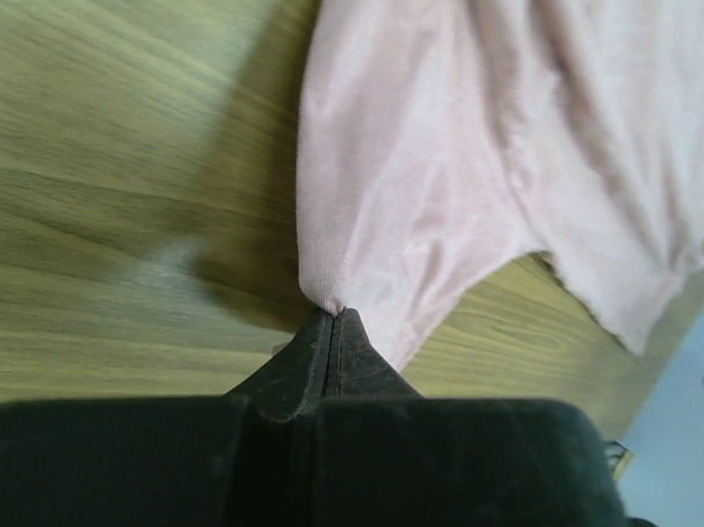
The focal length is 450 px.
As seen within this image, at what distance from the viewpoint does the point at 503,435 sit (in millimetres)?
32

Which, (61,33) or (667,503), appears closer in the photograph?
(61,33)

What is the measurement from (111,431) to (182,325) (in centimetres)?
15.3

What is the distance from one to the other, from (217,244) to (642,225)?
0.37 m

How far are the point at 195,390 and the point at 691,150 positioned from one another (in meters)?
0.45

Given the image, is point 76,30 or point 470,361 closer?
point 76,30

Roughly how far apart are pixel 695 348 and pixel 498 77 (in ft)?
2.30

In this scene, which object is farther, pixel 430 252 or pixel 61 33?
pixel 430 252

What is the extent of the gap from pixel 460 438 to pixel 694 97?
0.45 metres

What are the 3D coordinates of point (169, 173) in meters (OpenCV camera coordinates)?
(-0.062, -0.030, 0.151)

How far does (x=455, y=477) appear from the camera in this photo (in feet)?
0.10

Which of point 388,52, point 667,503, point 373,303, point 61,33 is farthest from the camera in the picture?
point 667,503

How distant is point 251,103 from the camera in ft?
0.52

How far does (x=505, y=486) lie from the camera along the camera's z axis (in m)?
0.03

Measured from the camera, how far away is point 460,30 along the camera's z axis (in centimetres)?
20.0

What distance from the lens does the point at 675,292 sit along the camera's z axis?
0.52 metres

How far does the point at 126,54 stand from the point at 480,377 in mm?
305

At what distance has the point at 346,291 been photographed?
0.650 feet

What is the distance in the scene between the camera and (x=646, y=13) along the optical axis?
27.5cm

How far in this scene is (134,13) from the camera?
0.13m

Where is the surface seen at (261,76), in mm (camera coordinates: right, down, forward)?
(-31, -65, 156)

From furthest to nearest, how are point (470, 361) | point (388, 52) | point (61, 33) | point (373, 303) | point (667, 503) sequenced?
point (667, 503)
point (470, 361)
point (373, 303)
point (388, 52)
point (61, 33)

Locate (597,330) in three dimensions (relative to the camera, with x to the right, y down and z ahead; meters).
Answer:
(0.248, 0.068, 0.447)
